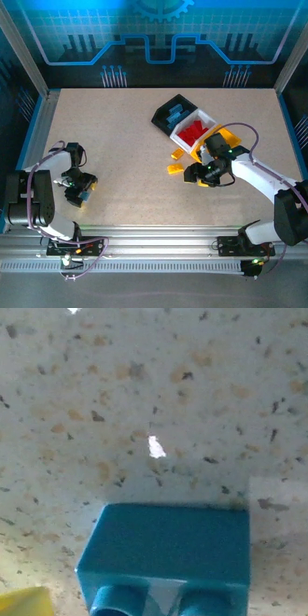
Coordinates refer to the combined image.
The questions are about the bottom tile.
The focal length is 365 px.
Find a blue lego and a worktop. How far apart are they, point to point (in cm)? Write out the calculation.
Blue lego: pixel (168, 581), depth ≈ 6.4 cm
Worktop: pixel (261, 366), depth ≈ 5.9 cm
Difference across the image ≈ 3.9 cm
Depth difference = 6.4 − 5.9 = 0.5 cm
Straight-line distance = √(difference across the image² + depth difference²) = √(3.9² + 0.5²) = 3.9 cm
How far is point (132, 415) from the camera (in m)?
0.07
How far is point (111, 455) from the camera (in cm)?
7.3
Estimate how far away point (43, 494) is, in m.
0.08
